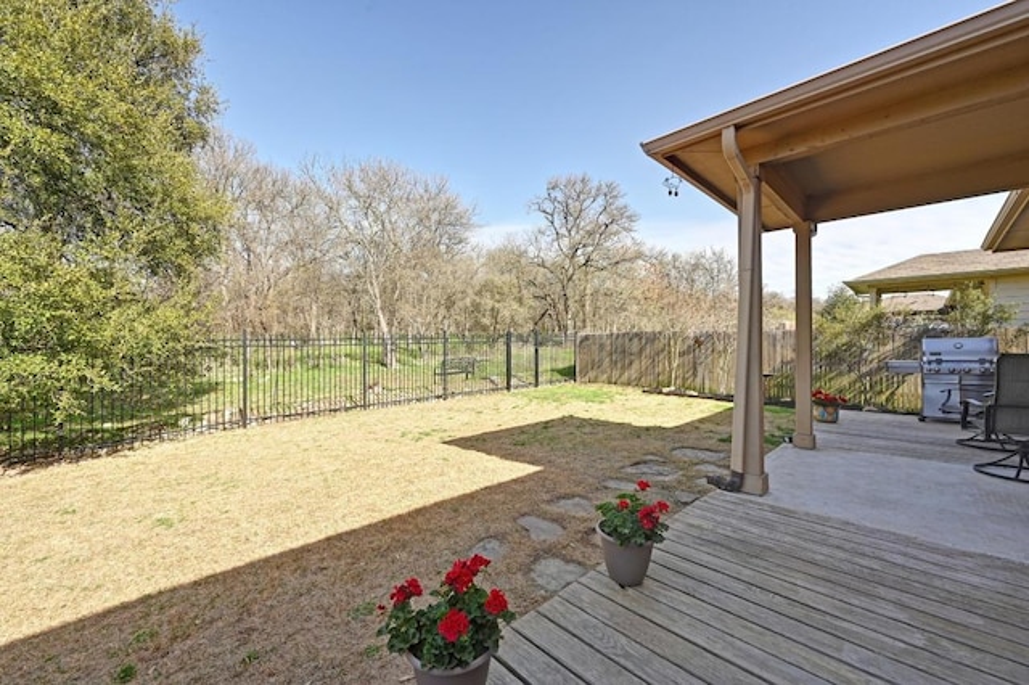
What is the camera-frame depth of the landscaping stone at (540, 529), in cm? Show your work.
Edge pixels: (517, 520), (561, 535)
Real span parallel to the image plane ≈ 32.0 cm
Span in the image = √((561 - 517)² + (535 - 520)²) = 46 px
Focal length ≈ 430 px
Depth = focal length × real span / span in the image = 430 × 32.0 / 46 = 299.1 cm
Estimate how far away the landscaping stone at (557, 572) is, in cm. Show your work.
Edge pixels: (531, 571), (585, 571)
Real span parallel to the image plane ≈ 29.1 cm
Span in the image = 585 - 531 = 54 px
Depth = focal length × real span / span in the image = 430 × 29.1 / 54 = 231.7 cm
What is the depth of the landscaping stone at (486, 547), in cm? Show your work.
Edge pixels: (472, 549), (504, 549)
Real span parallel to the image plane ≈ 20.1 cm
Span in the image = 504 - 472 = 32 px
Depth = focal length × real span / span in the image = 430 × 20.1 / 32 = 270.1 cm
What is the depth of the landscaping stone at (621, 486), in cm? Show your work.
Edge pixels: (603, 484), (634, 488)
Real span parallel to the image plane ≈ 27.9 cm
Span in the image = √((634 - 603)² + (488 - 484)²) = 31 px
Depth = focal length × real span / span in the image = 430 × 27.9 / 31 = 387.0 cm
